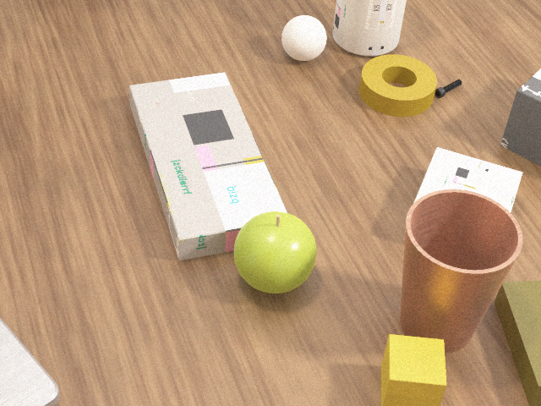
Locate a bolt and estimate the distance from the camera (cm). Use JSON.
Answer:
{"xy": [447, 88], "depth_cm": 87.4}

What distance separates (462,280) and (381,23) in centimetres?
36.2

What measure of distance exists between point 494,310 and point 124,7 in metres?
0.49

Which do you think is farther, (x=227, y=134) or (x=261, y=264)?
(x=227, y=134)

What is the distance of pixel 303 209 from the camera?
0.76 meters

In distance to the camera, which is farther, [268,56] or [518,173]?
[268,56]

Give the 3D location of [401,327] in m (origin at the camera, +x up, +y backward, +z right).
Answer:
(-0.090, -0.677, 0.095)

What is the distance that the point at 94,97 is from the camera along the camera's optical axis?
0.84 meters

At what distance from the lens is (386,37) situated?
897 millimetres

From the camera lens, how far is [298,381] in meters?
0.64

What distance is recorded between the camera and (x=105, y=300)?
0.68 m

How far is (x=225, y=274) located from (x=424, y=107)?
26.9cm

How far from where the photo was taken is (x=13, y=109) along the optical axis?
82.6 cm

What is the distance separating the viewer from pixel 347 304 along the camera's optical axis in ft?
2.27

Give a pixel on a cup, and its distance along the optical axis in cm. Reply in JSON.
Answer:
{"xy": [458, 244], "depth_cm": 66.5}

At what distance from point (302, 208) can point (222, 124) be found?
101 mm

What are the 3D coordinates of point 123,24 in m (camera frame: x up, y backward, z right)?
(0.176, -0.928, -0.145)

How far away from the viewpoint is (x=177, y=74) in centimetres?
87.6

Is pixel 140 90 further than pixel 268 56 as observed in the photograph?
No
